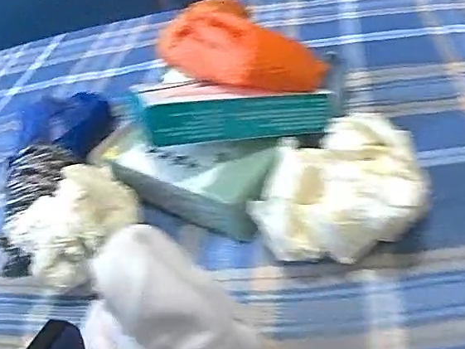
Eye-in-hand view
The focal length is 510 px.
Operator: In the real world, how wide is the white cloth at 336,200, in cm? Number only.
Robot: 4.6
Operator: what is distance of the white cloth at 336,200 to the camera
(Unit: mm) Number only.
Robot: 196
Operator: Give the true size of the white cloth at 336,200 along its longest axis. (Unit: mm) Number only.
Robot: 68
